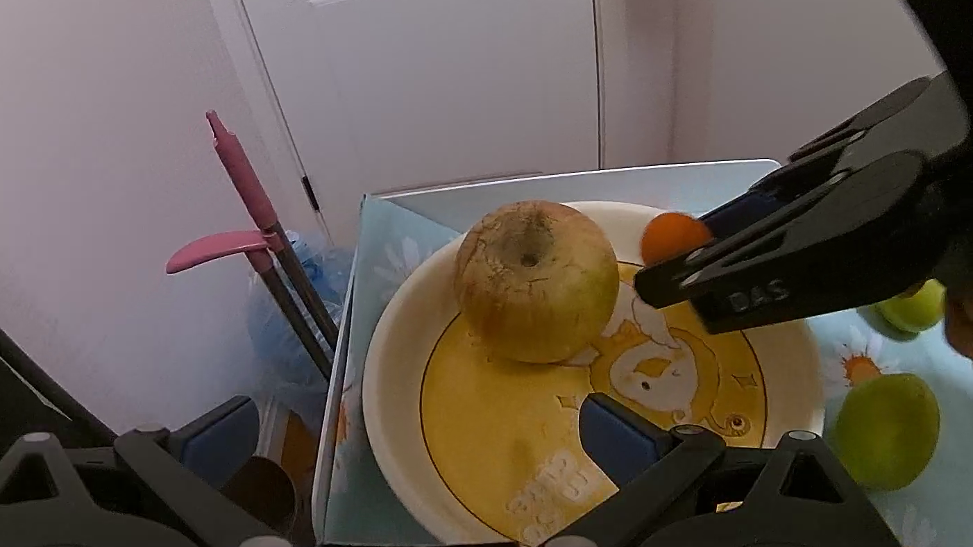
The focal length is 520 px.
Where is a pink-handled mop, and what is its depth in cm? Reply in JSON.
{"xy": [246, 191], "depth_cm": 40.7}
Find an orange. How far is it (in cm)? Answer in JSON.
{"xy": [676, 237], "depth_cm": 19.4}
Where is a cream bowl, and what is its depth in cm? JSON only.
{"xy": [398, 316], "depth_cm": 23.9}
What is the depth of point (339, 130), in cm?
120.4
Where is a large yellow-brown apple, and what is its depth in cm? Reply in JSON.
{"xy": [537, 282], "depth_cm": 20.0}
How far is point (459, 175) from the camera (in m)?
1.293
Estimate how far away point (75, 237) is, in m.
0.586
